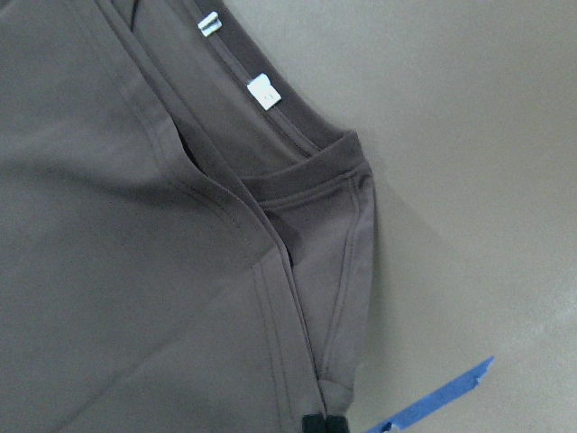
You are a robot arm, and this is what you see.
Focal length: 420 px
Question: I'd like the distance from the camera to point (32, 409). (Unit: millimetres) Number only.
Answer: 266

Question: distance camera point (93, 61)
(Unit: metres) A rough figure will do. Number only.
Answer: 0.28

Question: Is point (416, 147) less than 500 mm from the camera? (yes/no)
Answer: Yes.

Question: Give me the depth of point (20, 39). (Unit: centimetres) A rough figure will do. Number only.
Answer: 28

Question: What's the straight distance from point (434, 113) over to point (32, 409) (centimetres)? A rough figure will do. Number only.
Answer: 31

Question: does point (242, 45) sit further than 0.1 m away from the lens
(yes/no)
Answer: Yes.

